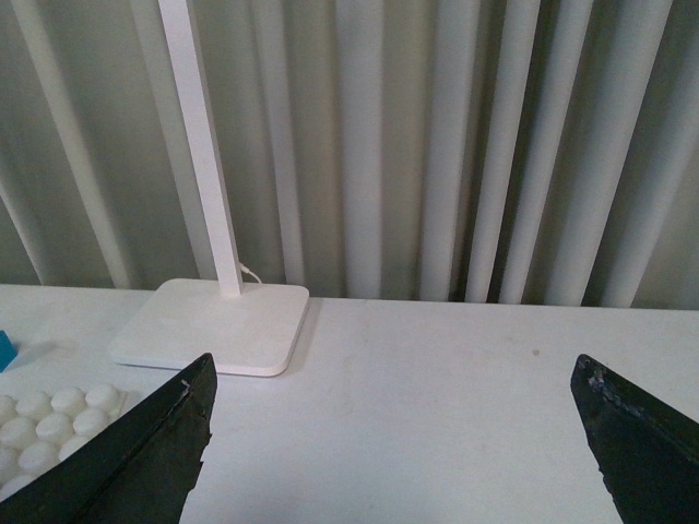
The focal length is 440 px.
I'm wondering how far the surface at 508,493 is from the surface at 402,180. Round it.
37 centimeters
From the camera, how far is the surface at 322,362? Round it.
49 centimeters
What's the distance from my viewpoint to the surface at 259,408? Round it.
43 centimeters
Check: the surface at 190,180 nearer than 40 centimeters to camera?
No
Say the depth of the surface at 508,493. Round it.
35 centimeters
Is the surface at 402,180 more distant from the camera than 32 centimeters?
Yes
